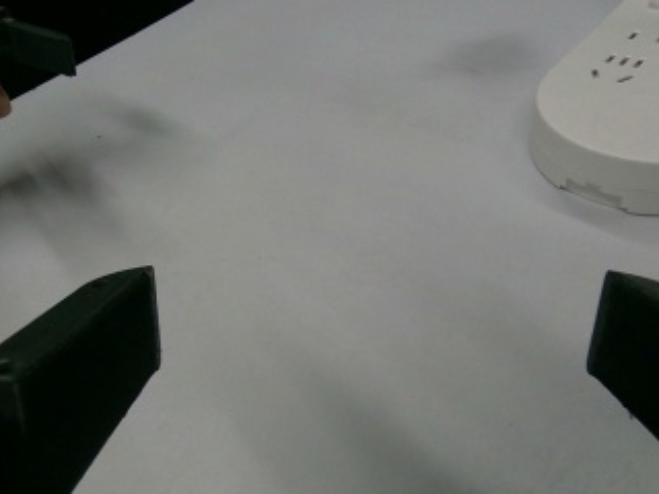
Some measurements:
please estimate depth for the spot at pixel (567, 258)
18.8 cm.
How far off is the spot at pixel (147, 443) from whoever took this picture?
18.2 cm.
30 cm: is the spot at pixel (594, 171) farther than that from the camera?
No.
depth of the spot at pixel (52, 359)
6.1 cm.
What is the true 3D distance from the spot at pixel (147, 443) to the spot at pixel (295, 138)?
19.7 cm.
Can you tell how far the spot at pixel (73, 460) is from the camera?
6.5 cm.
